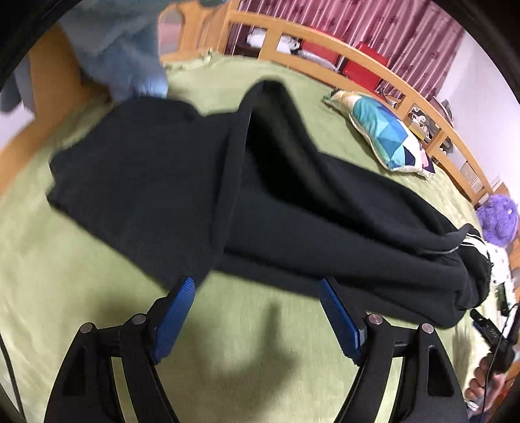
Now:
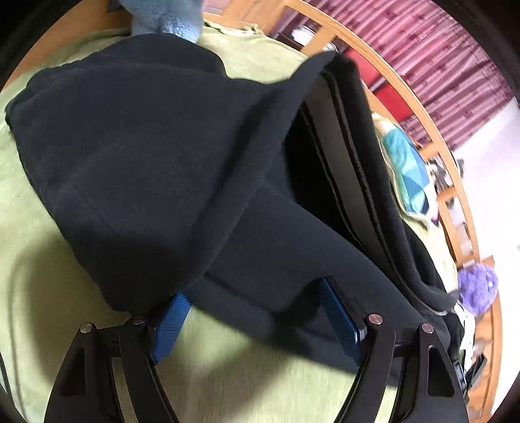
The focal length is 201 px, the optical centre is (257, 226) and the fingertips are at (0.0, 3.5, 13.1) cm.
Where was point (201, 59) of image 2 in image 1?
[177, 111]
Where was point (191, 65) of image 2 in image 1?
[172, 118]
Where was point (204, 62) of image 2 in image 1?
[181, 112]
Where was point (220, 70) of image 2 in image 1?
[195, 116]
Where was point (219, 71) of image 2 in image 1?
[194, 118]
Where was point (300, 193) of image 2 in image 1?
[275, 188]
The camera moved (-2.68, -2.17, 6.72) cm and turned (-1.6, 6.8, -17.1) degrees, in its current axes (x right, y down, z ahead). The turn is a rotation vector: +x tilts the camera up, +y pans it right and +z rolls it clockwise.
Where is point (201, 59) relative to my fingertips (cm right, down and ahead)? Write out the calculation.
Same point in image 1: (177, 111)
Lens distortion: too large to triangulate
Depth ≈ 16.6 cm
Right of the camera ≈ -6.5 cm
Down from the camera ≈ -19.4 cm
Offset = (right, down, depth) - fingertips = (-6.5, -19.4, 16.6) - (0.0, 3.5, 13.1) = (-6.5, -22.9, 3.5) cm
Would closing now pinch that exact spot? no
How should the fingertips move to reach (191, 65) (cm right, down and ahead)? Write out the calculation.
Same point in image 1: (172, 118)
Lens distortion: too large to triangulate
Depth ≈ 16.1 cm
Right of the camera ≈ -7.4 cm
Down from the camera ≈ -18.0 cm
Offset = (right, down, depth) - fingertips = (-7.4, -18.0, 16.1) - (0.0, 3.5, 13.1) = (-7.4, -21.5, 3.0) cm
Would closing now pinch that exact spot? no
